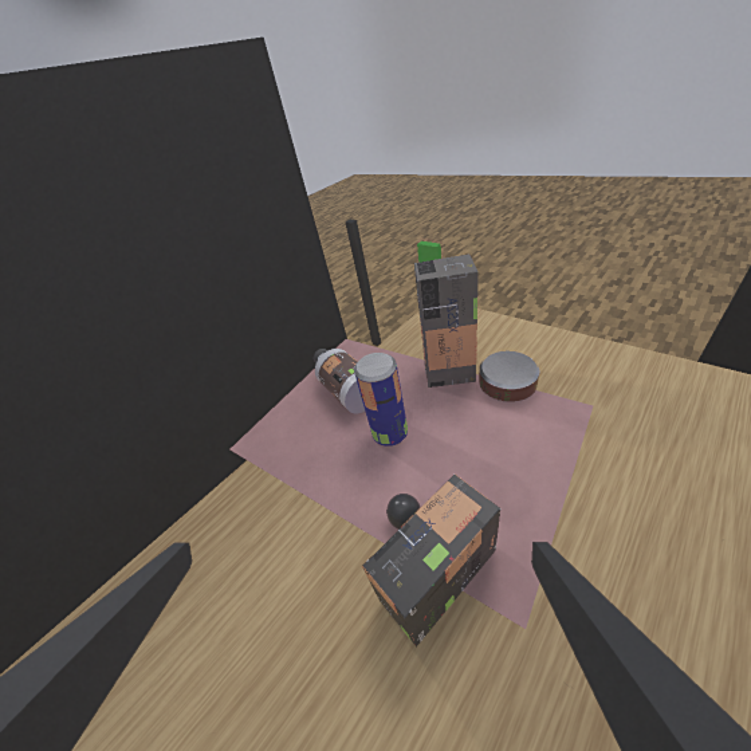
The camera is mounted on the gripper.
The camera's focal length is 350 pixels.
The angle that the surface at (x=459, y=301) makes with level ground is 90°.
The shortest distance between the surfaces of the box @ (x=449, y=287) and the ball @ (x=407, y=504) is 20.3 centimeters.
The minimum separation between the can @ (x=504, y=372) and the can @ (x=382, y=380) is 13.1 centimeters.
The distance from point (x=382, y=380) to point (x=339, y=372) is 14.0 centimeters.
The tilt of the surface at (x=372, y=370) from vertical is 88°.
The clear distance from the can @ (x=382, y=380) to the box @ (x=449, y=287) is 8.0 centimeters.
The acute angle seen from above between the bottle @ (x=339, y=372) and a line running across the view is 54°.
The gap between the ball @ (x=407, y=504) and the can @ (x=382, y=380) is 8.7 centimeters.
